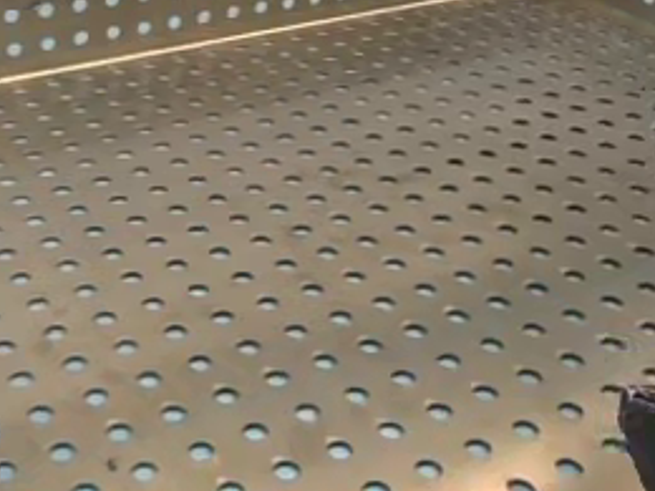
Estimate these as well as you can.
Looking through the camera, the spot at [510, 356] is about 29.3 cm away.
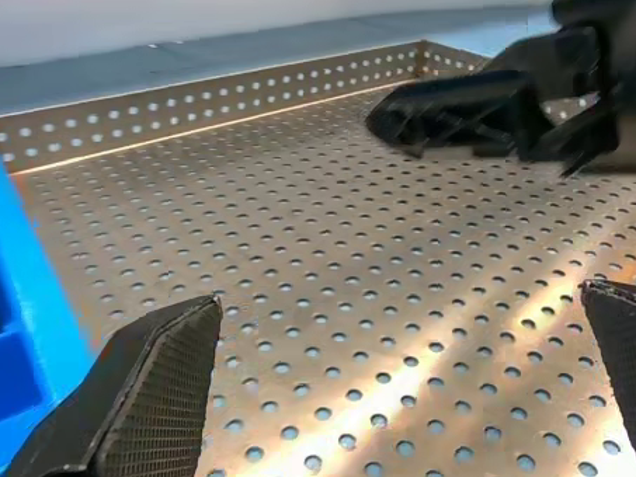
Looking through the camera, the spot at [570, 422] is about 21.9 cm away.
